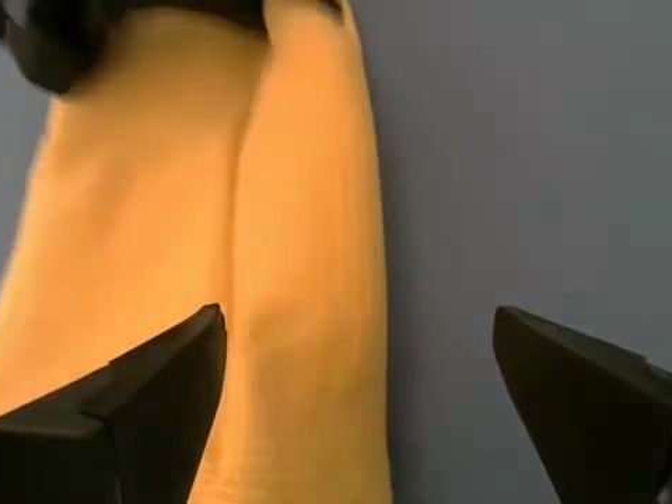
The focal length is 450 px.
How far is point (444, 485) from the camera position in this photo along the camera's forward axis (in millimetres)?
132

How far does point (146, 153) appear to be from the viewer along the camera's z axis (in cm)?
18.8

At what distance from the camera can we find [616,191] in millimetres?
149

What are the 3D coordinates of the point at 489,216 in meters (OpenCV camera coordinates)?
(0.053, -0.012, 0.158)

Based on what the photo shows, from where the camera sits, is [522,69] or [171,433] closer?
[171,433]

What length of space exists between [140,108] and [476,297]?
157 millimetres

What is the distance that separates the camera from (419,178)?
0.172 metres

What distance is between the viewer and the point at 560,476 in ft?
0.275

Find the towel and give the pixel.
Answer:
[219, 210]

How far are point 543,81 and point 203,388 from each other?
0.161 metres

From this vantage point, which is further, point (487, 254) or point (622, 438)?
point (487, 254)

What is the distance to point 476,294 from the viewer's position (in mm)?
150

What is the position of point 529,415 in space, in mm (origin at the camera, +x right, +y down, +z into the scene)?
(40, 34, 94)

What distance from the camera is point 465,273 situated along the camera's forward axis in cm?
15.3

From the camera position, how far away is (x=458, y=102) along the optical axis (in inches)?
7.05

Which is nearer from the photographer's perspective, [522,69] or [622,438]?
[622,438]

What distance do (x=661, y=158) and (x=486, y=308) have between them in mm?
74

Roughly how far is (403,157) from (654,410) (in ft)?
0.423
